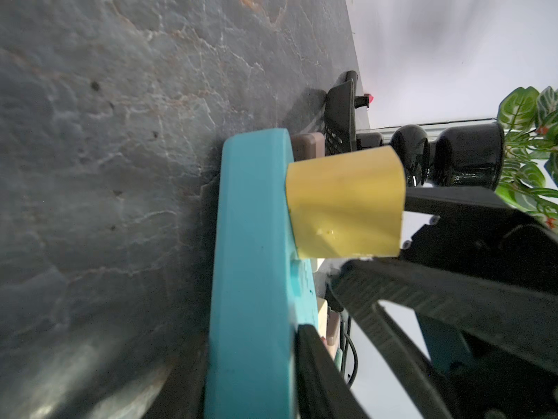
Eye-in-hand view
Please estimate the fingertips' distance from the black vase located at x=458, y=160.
Around 0.344 m
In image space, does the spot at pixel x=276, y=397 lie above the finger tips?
No
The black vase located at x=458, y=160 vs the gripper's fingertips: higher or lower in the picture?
Higher
